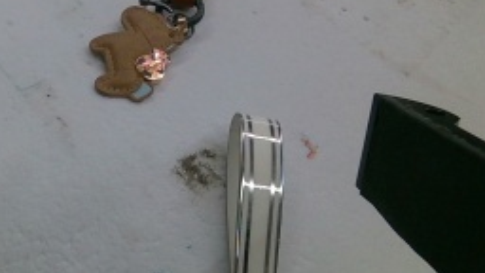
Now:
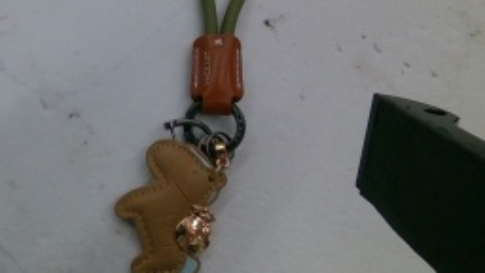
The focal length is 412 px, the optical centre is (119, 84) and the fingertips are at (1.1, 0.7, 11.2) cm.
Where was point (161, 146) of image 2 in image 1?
[134, 10]
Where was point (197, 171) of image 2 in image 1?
[161, 28]
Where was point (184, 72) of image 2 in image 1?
out of view
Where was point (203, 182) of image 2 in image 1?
[164, 36]
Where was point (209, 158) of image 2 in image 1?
[172, 24]
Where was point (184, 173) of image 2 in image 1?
[150, 27]
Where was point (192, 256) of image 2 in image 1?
[147, 82]
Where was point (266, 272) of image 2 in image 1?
[209, 108]
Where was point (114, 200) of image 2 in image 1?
[89, 40]
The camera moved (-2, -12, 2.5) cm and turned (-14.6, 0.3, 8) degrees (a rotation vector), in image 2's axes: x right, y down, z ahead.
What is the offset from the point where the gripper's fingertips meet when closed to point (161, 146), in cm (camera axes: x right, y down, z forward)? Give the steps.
Match in image 1: (134, 10)
Lens distortion: small
Without the rotation = (134, 10) rotated by (14.6, -0.3, -8) degrees = (114, -107)
Shift in y = -107 − 146 = -253 px
Pixels from centre = -107 − 84 = -191 px
Depth = (focal length × move down − pixels from centre × move ahead) ÷ shift = (412 × (-12) − (-191) × 2.5) ÷ (-253) = (-4944 − (-477.5)) ÷ (-253) = -4466.5 ÷ (-253) = 17.7 cm
Right of the camera = (x − centre x) × depth ÷ focal length = (161 − 119) × 17.7 ÷ 412 = 1.8 cm
Down from the camera = (y − centre y) × depth ÷ focal length = (146 − 84) × 17.7 ÷ 412 = 2.7 cm
From the fingertips = (right, down, depth) − fingertips = (1.8, 2.7, 17.7) − (1.1, 0.7, 11.2) = (0.7, 2.0, 6.5) cm
Between the fingers? no
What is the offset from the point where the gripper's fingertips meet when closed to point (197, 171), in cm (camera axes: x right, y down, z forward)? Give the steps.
Match in image 1: (161, 28)
Lens distortion: small
Without the rotation = (161, 28) rotated by (14.6, -0.3, -8) degrees = (145, -91)
Shift in y = -91 − 171 = -262 px
Pixels from centre = -91 − 84 = -175 px
Depth = (focal length × move down − pixels from centre × move ahead) ÷ shift = (412 × (-12) − (-175) × 2.5) ÷ (-262) = (-4944 − (-437.5)) ÷ (-262) = -4506.5 ÷ (-262) = 17.2 cm
Right of the camera = (x − centre x) × depth ÷ focal length = (197 − 119) × 17.2 ÷ 412 = 3.3 cm
Down from the camera = (y − centre y) × depth ÷ focal length = (171 − 84) × 17.2 ÷ 412 = 3.6 cm
From the fingertips = (right, down, depth) − fingertips = (3.3, 3.6, 17.2) − (1.1, 0.7, 11.2) = (2.2, 2.9, 6.0) cm
Between the fingers? no
